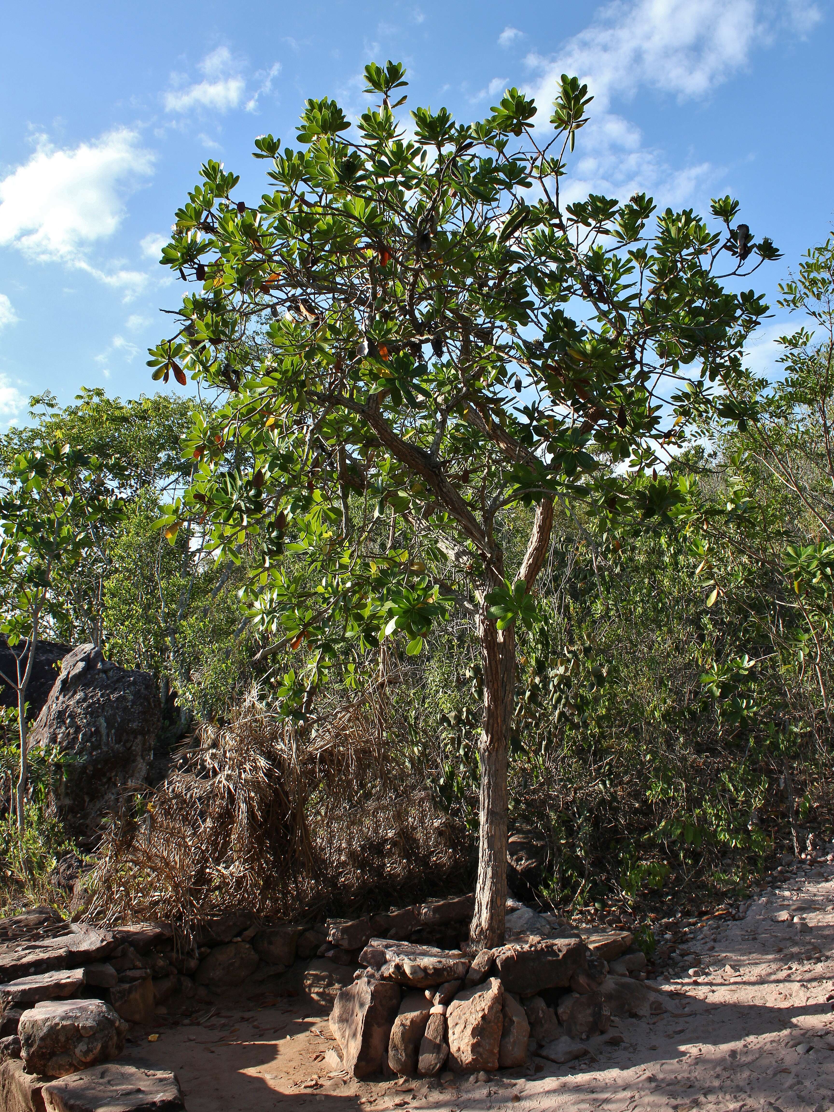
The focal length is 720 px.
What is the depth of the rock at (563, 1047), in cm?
368.6
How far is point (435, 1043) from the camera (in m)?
3.691
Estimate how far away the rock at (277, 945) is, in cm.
518.8
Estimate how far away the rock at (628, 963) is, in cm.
455.9
